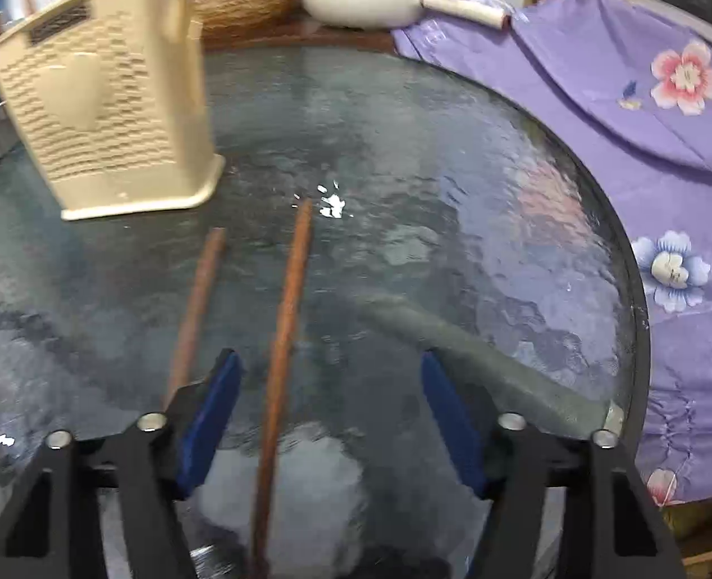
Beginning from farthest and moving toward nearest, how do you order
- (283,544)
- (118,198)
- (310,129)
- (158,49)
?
1. (310,129)
2. (118,198)
3. (158,49)
4. (283,544)

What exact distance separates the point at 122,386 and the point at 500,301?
0.626ft

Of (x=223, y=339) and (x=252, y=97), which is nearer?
(x=223, y=339)

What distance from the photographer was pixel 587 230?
0.678ft

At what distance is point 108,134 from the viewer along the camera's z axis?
0.499ft

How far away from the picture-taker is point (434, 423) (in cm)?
13.1

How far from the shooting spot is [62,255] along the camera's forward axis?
17.6 cm

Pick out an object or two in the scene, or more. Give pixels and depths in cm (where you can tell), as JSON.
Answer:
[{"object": "white pan", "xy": [358, 0], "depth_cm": 48.5}, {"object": "purple flowered cloth", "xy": [667, 125]}]

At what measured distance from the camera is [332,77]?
36.5 cm

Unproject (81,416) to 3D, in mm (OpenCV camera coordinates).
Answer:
(-127, 64, 117)

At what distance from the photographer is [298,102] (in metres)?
0.312

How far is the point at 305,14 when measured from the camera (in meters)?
0.699

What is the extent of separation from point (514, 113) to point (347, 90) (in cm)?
19.2

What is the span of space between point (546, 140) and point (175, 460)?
1.225ft

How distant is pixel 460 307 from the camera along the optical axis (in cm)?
16.6

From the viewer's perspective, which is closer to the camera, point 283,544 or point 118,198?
point 283,544

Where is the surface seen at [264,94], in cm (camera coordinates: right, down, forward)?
(-9.9, -21.4, 32.8)

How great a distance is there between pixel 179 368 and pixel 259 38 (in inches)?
26.31
